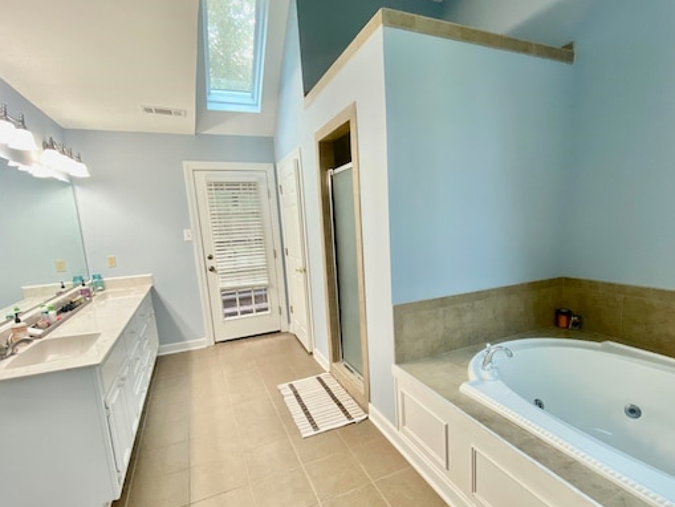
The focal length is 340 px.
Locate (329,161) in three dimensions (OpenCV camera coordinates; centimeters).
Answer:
(-6, -71, 271)

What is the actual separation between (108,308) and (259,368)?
1.34 m

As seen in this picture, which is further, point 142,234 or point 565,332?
point 142,234

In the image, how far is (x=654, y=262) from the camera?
1866 mm

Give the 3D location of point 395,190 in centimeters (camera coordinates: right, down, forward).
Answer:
(31, -33, 180)

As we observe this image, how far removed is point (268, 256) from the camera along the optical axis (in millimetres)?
4058

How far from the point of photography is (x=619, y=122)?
6.55 ft

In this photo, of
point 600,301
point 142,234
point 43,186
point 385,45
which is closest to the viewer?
point 385,45

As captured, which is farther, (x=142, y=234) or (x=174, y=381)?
(x=142, y=234)

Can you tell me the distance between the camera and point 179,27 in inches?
83.7

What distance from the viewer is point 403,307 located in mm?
1865

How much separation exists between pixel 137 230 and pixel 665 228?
13.8 feet

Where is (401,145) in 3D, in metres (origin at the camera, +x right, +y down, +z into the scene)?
(0.34, -0.56, 1.80)

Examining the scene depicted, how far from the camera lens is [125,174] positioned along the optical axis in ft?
11.4

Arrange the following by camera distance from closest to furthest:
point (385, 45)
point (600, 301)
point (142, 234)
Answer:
point (385, 45) → point (600, 301) → point (142, 234)

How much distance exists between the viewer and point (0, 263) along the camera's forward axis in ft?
6.20

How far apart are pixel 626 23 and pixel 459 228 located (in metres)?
1.46

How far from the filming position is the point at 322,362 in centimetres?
312

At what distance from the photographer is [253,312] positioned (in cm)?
406

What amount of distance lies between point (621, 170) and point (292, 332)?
11.3 feet

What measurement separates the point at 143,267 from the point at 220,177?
125 cm

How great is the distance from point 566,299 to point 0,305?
3472 millimetres

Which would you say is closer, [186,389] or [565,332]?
[565,332]
